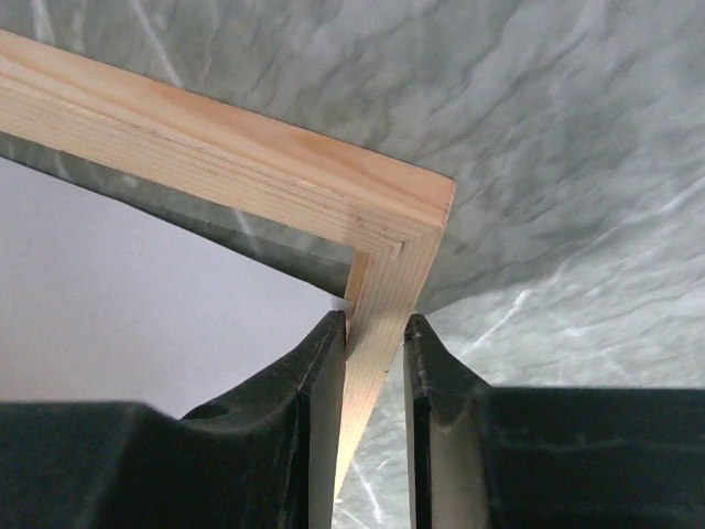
What is the depth value of the spot at pixel (501,375), in millimeters? Format: JSON

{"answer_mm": 164}

I need to know: is the spot at pixel (596,266) over 90 mm from the camera? Format: JSON

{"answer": true}

Where along the depth axis is the spot at pixel (256,127), counting from the camera, in millimeters? Format: JSON

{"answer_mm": 121}

I want to know how far the spot at pixel (402,166) is from the camera. Give it in millimeters. Format: JSON

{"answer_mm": 118}

What's the distance to the spot at pixel (682,33) from the camera position, in millimeters? Format: JSON

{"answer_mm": 82}

What is the distance between the camera and the spot at pixel (567,61), in millimeters? Format: JSON

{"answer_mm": 91}

